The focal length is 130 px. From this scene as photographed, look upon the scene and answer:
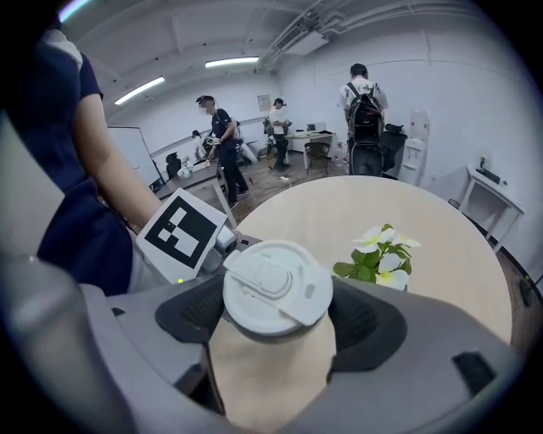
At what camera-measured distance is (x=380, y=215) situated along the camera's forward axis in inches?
13.98

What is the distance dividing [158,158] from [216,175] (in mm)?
3682

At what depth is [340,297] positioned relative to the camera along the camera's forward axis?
2.57 inches

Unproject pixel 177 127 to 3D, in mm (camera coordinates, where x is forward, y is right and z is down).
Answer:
(2812, -2781, -2553)

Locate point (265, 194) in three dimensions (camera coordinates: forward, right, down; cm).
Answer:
(228.1, -14.0, -36.4)

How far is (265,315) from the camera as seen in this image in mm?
80

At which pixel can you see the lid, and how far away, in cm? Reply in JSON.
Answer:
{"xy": [277, 286], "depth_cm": 7.5}

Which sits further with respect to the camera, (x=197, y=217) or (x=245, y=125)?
(x=245, y=125)

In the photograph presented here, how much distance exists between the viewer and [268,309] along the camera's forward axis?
0.256ft

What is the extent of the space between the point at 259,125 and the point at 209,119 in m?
1.55

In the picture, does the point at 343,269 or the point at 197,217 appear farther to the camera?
the point at 343,269

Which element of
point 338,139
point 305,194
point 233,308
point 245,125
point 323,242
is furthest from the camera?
point 245,125

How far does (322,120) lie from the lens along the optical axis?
2.59 m

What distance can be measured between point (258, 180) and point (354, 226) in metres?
2.70

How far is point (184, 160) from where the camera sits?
64.81 inches

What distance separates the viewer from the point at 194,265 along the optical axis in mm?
99

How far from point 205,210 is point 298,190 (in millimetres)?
510

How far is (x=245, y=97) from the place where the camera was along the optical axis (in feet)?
10.38
